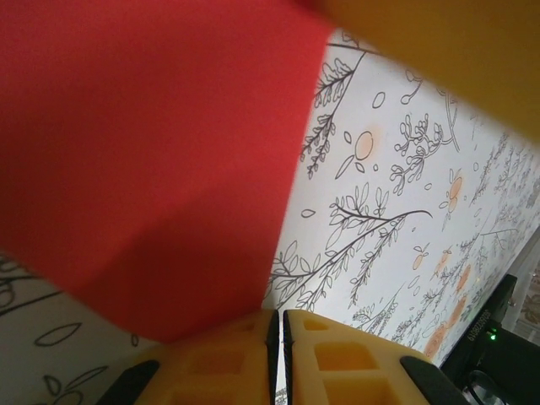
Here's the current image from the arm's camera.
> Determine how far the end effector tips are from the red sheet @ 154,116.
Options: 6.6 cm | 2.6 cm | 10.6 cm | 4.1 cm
6.6 cm
